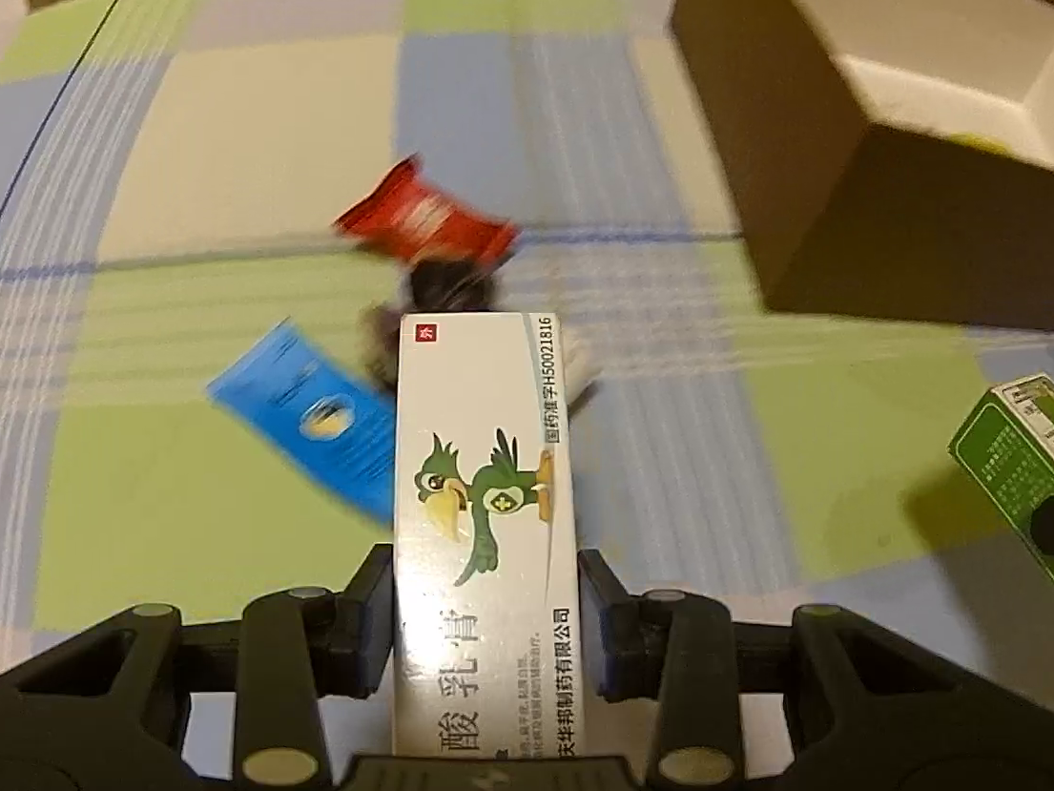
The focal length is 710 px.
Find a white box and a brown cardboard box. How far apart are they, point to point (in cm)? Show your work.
White box: at (489, 654), depth ≈ 13.5 cm
Brown cardboard box: at (919, 68), depth ≈ 43.6 cm
Difference across the image ≈ 44.8 cm
Depth difference = 43.6 - 13.5 = 30.1 cm
Total distance = √(difference across the image² + depth difference²) = √(44.8² + 30.1²) = 54.0 cm
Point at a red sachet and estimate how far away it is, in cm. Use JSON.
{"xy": [410, 218], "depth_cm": 29.7}
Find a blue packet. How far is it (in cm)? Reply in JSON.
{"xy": [320, 417], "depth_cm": 26.4}
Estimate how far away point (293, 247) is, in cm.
31.2
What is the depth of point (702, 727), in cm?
6.8
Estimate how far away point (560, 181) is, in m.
0.34
